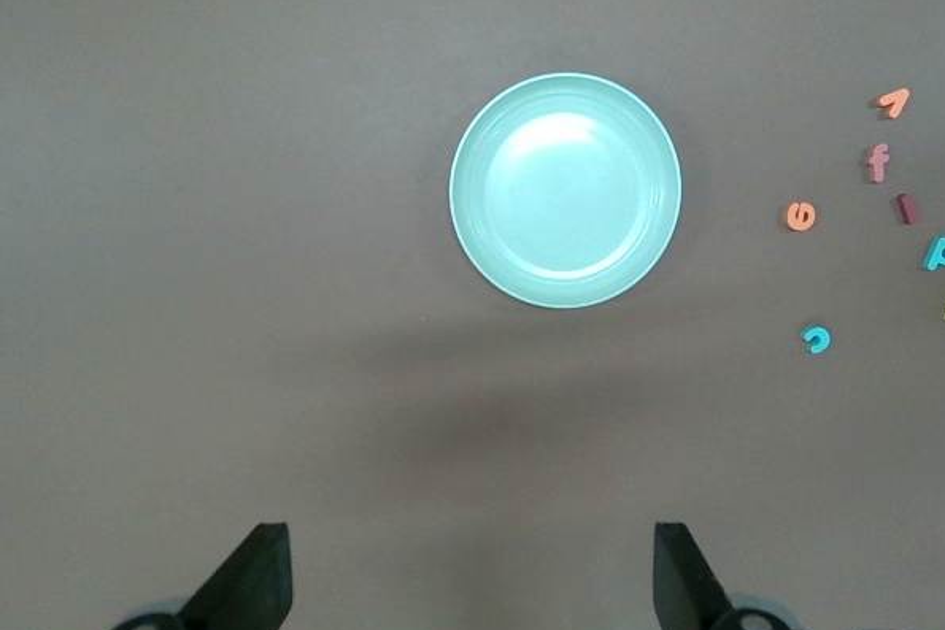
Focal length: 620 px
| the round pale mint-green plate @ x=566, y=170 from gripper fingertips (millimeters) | 417 |
